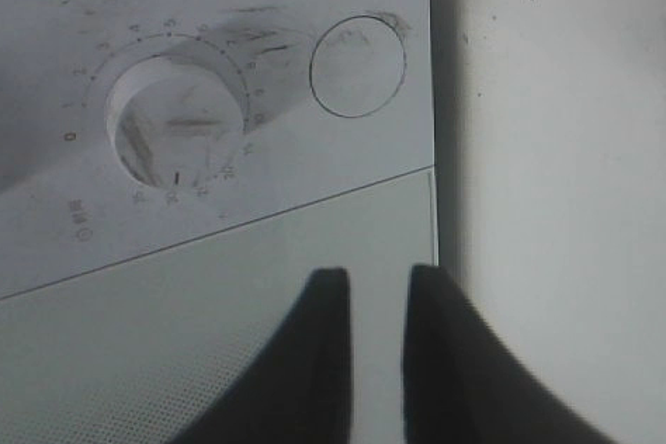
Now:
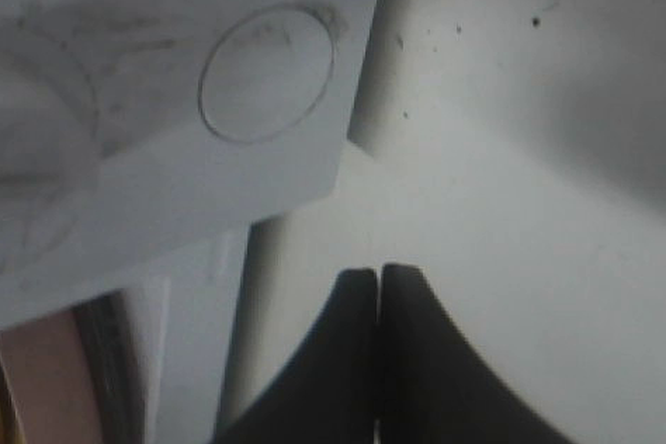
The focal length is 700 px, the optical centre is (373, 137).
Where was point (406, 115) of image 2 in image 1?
[479, 93]
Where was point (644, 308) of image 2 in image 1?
[638, 188]
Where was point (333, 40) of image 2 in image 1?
[401, 38]
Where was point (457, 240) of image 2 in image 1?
[525, 180]
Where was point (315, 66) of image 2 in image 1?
[392, 58]
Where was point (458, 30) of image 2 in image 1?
[495, 17]
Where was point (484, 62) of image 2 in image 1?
[512, 35]
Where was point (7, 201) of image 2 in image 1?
[195, 135]
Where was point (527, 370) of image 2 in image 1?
[586, 270]
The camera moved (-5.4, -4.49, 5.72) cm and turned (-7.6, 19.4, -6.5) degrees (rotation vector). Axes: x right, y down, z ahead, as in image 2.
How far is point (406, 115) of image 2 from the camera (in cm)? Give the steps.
Match in image 1: (479, 93)
Lens distortion: small
With the camera's turn undone = (479, 93) rotated by (7.6, -19.4, 6.5) degrees = (249, -4)
Parallax in x = 249 - 406 = -157 px
Pixels from centre = 249 - 373 = -124 px
Depth = (focal length * move right - pixels from centre * move ahead) / parallax = (700 * (-5.4) - (-124) * 5.72) / (-157) = (-3780 - (-709.28)) / (-157) = -3070.72 / (-157) = 19.6 cm
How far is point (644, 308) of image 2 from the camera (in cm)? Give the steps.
Match in image 1: (638, 188)
Lens distortion: small
With the camera's turn undone = (638, 188) rotated by (7.6, -19.4, 6.5) degrees = (387, 109)
Parallax in x = 387 - 644 = -257 px
Pixels from centre = 387 - 373 = 14 px
Depth = (focal length * move right - pixels from centre * move ahead) / parallax = (700 * (-5.4) - 14 * 5.72) / (-257) = (-3780 - 80.08) / (-257) = -3860.08 / (-257) = 15.0 cm
